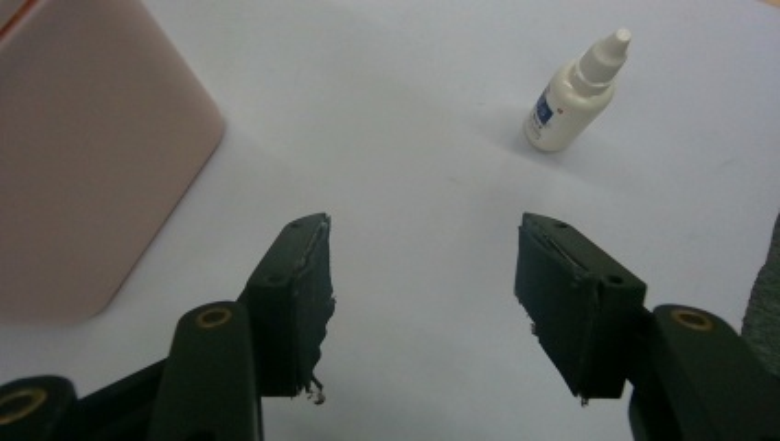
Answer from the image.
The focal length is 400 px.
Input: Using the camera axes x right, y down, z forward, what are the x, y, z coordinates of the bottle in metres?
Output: 0.091, -0.063, 0.195
